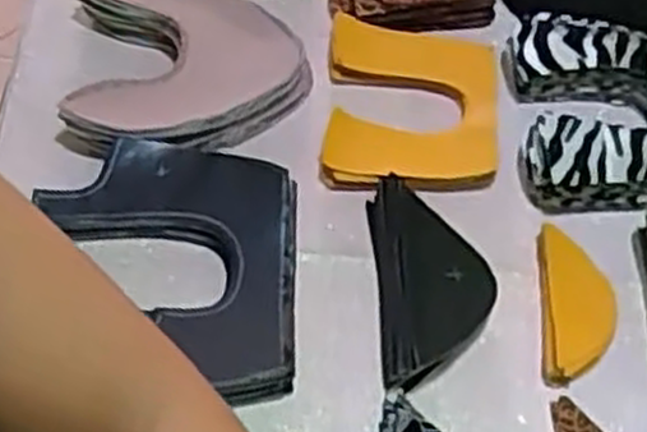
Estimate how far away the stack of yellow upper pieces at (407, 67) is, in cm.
73.0
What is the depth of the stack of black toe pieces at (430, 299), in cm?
64.6
